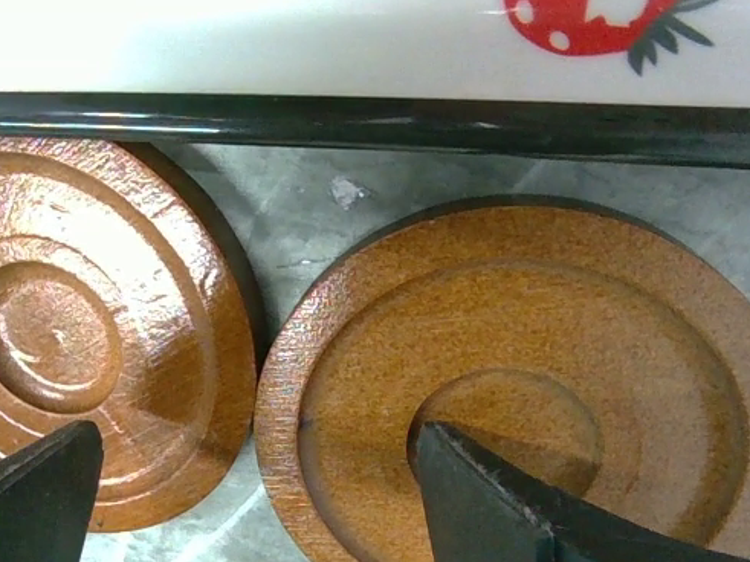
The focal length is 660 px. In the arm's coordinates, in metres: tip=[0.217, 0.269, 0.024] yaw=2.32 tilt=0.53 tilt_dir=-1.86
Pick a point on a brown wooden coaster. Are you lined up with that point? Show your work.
Brown wooden coaster: pixel (524, 322)
Spot straight below the gripper: (260, 429)
Gap right in the image: about 0.053 m
Gap up in the image: about 0.030 m
Image right, in the arm's axes = (cos(yaw), sin(yaw)) = (cos(2.32), sin(2.32)) = (-0.681, 0.732)
Image up, in the arm's axes = (-sin(yaw), cos(yaw)) = (-0.732, -0.681)
Move = gap right * image right + gap up * image up = 0.053 * (-0.681, 0.732) + 0.030 * (-0.732, -0.681) = (-0.058, 0.018) m
New position = tip + move = (0.217, 0.269) + (-0.058, 0.018) = (0.159, 0.287) m
Length of the move = sqrt((-0.058)^2 + 0.018^2) = 0.061 m
Lined up (within 0.02 m)? 0.061 >= 0.02, so no
